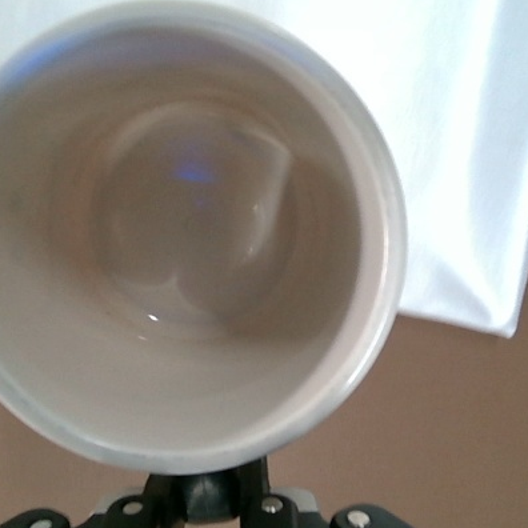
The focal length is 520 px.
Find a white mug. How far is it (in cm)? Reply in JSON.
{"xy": [167, 236], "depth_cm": 18.8}
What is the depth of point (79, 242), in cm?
17.5
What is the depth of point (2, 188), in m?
0.118
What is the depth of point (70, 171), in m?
0.159
